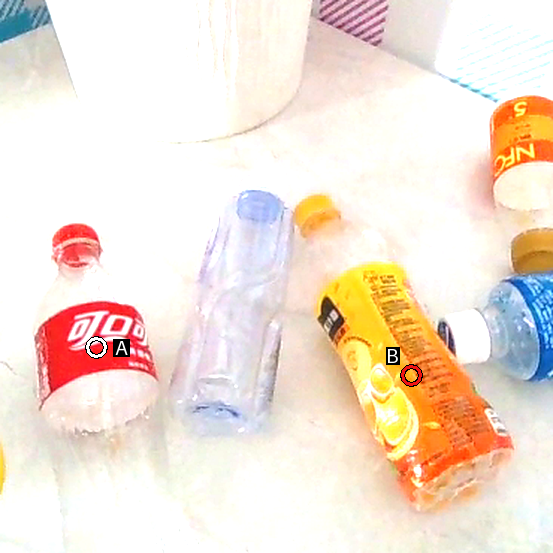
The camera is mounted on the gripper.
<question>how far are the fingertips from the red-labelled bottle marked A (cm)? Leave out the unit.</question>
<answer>23.5</answer>
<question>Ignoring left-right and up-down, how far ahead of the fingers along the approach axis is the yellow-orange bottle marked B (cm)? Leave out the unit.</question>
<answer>16.8</answer>
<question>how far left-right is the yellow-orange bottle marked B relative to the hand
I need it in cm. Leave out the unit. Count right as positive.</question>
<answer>6.4</answer>
